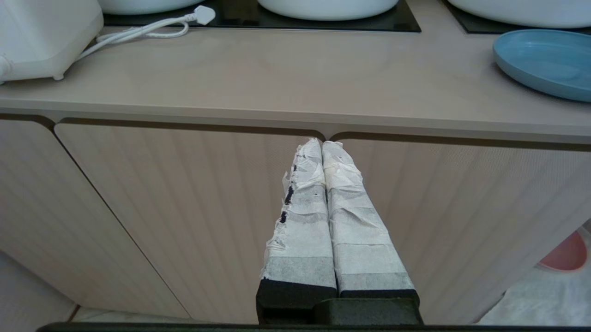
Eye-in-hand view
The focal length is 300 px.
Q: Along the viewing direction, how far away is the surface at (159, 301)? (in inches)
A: 38.6
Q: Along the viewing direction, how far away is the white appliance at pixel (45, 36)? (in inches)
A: 15.9
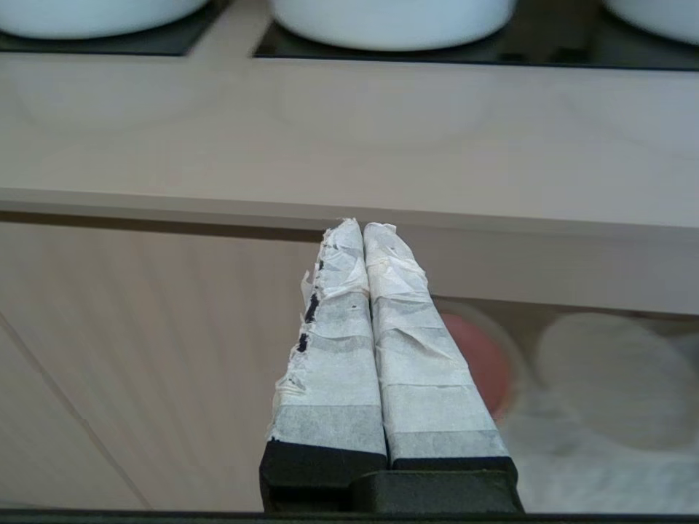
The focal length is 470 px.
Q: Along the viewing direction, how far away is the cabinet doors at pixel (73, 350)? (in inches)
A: 20.8
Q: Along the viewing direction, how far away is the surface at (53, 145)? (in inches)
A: 16.7
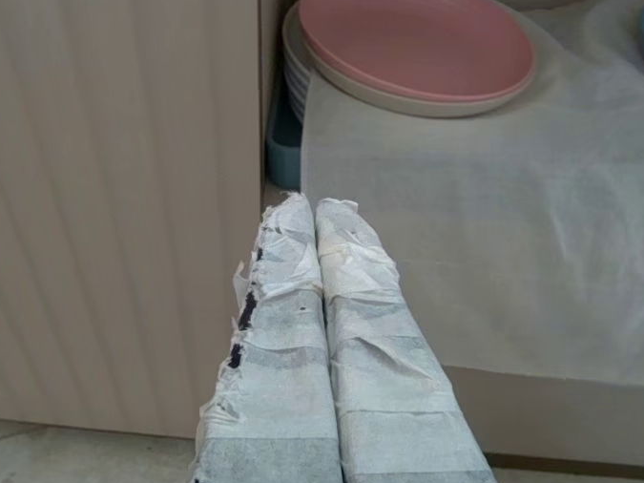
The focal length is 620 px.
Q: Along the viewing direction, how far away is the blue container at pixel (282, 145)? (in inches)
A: 20.2
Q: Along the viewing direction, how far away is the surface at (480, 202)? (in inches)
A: 19.9
